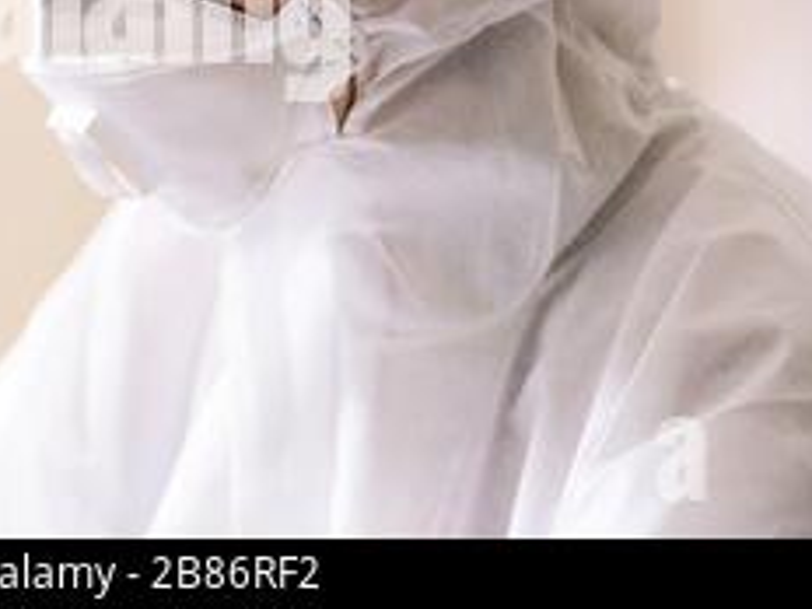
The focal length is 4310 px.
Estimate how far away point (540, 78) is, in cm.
175.2
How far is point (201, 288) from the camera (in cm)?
195.6
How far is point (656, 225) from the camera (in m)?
1.760
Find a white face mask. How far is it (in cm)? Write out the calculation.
Location: (180, 85)
Edge pixels: (36, 47), (334, 127)
Apparent span = √((334 − 36)² + (127 − 47)²) = 309 px
Physical span ≈ 12.4 cm
Distance = focal length × physical span / apparent span = 4310 × 12.4 / 309 = 173.0 cm
